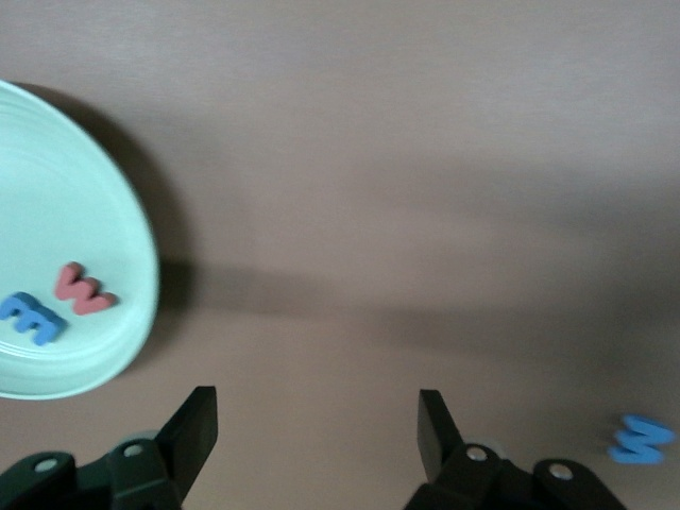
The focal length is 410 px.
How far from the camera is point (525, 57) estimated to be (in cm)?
21.9

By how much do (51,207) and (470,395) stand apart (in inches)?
11.86

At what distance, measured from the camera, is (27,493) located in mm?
91

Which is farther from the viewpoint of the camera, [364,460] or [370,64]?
[364,460]

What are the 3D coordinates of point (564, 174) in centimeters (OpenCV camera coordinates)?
(12.9, -4.9, 23.9)

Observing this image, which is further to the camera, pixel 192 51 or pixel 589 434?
pixel 589 434

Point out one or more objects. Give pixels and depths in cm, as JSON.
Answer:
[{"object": "blue W-shaped capital", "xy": [642, 438], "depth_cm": 29.3}, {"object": "green plate", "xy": [65, 211], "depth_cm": 25.1}]

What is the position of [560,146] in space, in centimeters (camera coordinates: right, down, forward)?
(12.4, -6.5, 23.4)

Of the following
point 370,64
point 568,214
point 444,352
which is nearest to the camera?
point 370,64

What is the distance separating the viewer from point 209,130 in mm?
236

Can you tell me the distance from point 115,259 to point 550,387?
306 millimetres

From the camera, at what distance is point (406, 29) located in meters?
0.22

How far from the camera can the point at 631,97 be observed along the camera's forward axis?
0.22 m

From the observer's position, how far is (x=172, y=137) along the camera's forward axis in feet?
0.78

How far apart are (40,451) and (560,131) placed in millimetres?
433

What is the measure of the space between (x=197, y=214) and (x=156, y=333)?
0.301 ft

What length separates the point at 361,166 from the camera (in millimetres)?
241

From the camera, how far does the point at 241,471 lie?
0.32m
